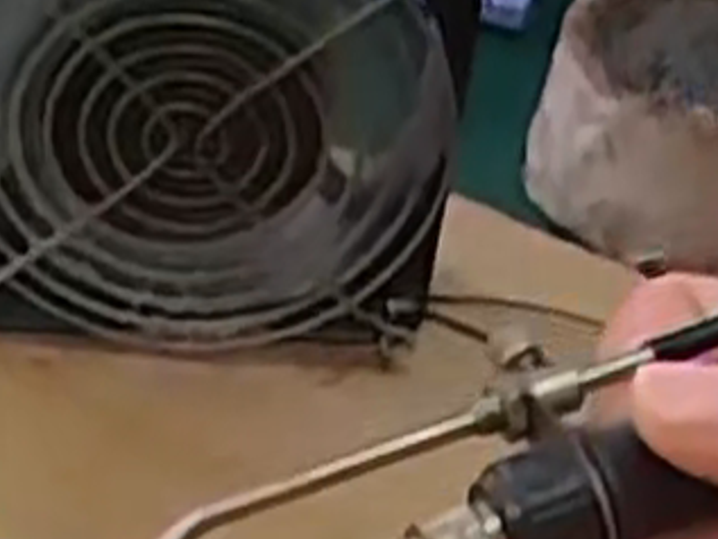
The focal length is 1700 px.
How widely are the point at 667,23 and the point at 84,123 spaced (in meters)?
0.20

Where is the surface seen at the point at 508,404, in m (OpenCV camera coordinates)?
(0.023, 0.021, 0.262)

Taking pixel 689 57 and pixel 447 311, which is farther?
pixel 689 57

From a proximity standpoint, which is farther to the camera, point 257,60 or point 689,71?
point 689,71

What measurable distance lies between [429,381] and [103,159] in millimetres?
96

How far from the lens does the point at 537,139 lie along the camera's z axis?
1.520 ft

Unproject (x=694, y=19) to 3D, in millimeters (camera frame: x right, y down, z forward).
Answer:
(93, -70, 486)

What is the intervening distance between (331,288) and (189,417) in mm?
46

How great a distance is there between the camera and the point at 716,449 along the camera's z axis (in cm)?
24.7

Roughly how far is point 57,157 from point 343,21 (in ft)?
0.23

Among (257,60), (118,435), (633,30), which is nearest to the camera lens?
(257,60)

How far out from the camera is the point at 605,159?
44.6 centimetres

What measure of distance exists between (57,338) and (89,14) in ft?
0.29

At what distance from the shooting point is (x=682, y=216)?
1.463 ft

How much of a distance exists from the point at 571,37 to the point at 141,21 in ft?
0.47

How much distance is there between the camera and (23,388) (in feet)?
1.28

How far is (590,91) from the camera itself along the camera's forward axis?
1.454ft

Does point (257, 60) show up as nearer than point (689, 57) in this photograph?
Yes

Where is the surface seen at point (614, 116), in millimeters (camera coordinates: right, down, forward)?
(64, -38, 434)

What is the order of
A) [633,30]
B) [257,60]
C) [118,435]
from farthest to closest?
[633,30] > [118,435] > [257,60]

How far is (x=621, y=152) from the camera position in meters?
0.44

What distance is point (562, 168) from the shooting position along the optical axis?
1.502 feet

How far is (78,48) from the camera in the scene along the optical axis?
347mm
